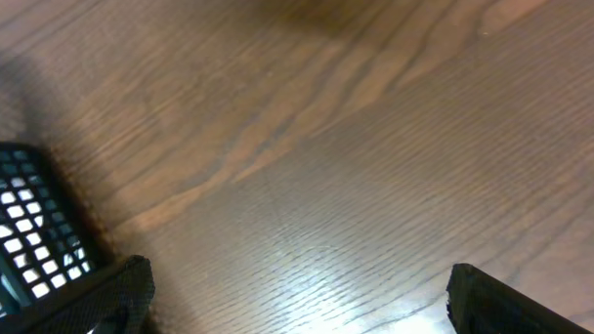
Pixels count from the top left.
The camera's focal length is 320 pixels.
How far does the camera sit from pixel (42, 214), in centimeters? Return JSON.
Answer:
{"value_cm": 25}
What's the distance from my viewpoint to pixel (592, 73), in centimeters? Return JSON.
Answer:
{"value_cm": 22}
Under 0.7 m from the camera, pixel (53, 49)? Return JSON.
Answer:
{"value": true}
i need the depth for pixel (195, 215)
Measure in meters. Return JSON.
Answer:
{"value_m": 0.27}
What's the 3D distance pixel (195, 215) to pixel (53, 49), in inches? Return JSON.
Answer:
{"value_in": 8}
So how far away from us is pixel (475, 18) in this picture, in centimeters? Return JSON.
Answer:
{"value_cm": 23}
